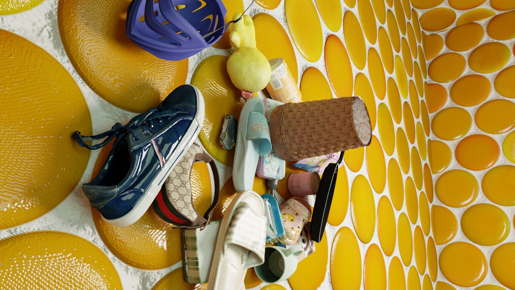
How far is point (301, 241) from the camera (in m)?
1.003
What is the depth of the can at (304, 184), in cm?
105.7
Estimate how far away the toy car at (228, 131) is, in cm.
85.1
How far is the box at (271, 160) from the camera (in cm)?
96.2
